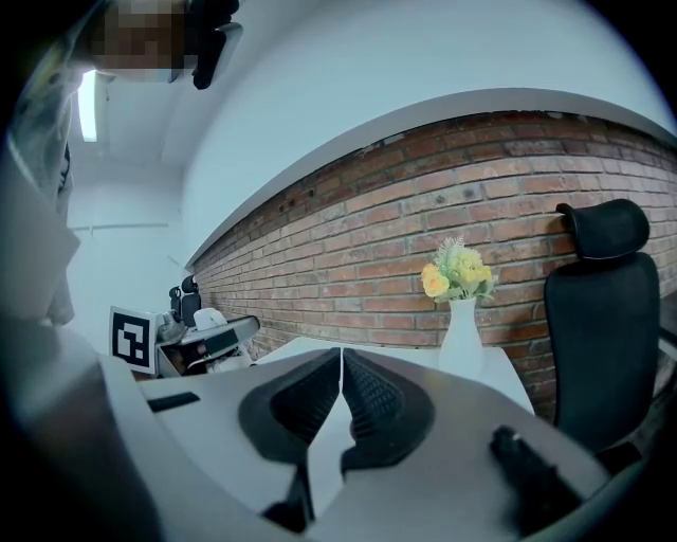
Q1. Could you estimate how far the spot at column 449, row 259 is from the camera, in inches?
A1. 10.3 in

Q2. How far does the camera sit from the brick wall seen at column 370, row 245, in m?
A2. 0.526 m

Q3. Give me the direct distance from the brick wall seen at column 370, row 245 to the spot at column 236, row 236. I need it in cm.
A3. 99.8 cm

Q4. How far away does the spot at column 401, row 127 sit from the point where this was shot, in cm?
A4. 36.3 cm

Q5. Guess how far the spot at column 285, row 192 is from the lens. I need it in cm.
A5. 71.6 cm

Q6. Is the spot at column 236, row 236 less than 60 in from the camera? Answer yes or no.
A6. yes

